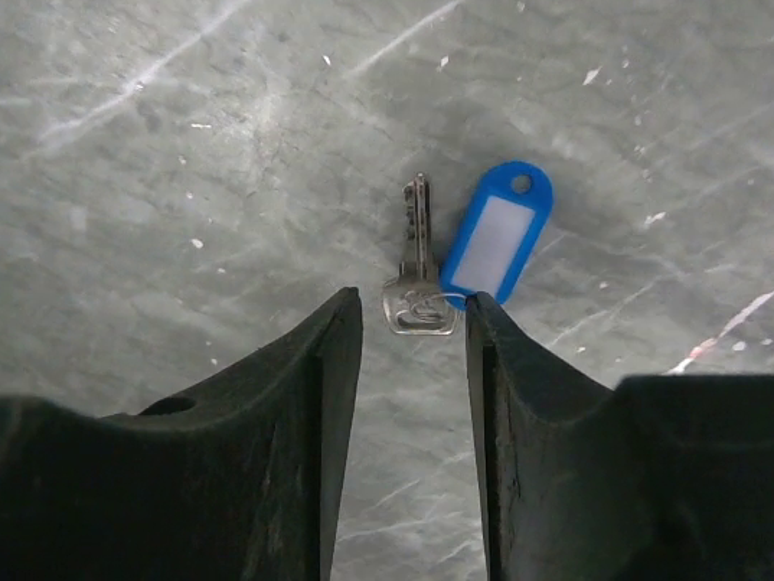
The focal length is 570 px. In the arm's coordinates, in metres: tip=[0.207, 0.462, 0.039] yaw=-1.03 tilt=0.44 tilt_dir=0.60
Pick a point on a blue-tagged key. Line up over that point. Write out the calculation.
Blue-tagged key: at (509, 206)
Spot straight below the gripper: (427, 256)
Gap right in the picture ≈ 0.023 m
Gap up in the picture ≈ 0.017 m
Picture right, in the arm's axes = (cos(yaw), sin(yaw)) = (cos(-1.03), sin(-1.03)) = (0.515, -0.857)
Picture up, in the arm's axes = (-sin(yaw), cos(yaw)) = (0.857, 0.515)
Move = gap right * picture right + gap up * picture up = 0.023 * (0.515, -0.857) + 0.017 * (0.857, 0.515) = (0.026, -0.011) m
New position = tip + move = (0.207, 0.462) + (0.026, -0.011) = (0.233, 0.451) m
Distance to move = sqrt(0.026^2 + (-0.011)^2) = 0.028 m
Lined up before moving (within 0.02 m)? 0.028 >= 0.02, so no
